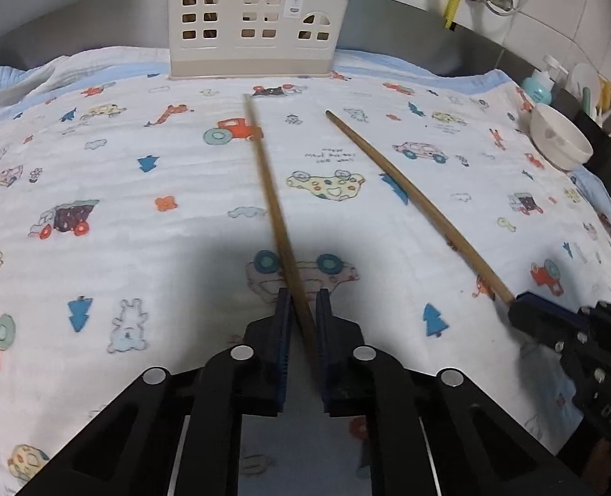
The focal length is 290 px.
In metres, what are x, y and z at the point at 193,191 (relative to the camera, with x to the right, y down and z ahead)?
(-0.067, -0.033, 0.159)

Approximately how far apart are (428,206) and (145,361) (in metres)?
0.188

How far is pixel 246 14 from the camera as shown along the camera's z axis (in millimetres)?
206

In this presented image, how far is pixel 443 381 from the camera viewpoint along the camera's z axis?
0.220ft

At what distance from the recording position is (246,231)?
15.0cm

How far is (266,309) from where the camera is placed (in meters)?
0.127

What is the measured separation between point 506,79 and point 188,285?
0.555 meters

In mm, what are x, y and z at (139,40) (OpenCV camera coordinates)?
(-217, -263, 250)

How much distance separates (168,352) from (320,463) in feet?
0.255

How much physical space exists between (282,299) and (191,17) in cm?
27.6

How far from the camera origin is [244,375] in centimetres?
7.6

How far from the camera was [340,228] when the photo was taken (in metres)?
0.161

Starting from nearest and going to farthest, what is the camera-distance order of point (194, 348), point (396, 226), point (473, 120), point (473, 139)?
1. point (194, 348)
2. point (396, 226)
3. point (473, 139)
4. point (473, 120)

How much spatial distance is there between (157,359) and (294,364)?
0.059m

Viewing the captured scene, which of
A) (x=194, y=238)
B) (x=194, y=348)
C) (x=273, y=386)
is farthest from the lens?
(x=194, y=238)

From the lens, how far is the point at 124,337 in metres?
0.105

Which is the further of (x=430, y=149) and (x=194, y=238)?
(x=430, y=149)

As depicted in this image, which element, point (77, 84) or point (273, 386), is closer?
point (273, 386)

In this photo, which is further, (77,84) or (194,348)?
(77,84)

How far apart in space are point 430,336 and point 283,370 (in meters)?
0.087

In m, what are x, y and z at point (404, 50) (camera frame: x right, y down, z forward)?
(0.171, -0.332, 0.379)

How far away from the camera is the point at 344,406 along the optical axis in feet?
0.229

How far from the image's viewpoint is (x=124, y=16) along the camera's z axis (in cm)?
21.3
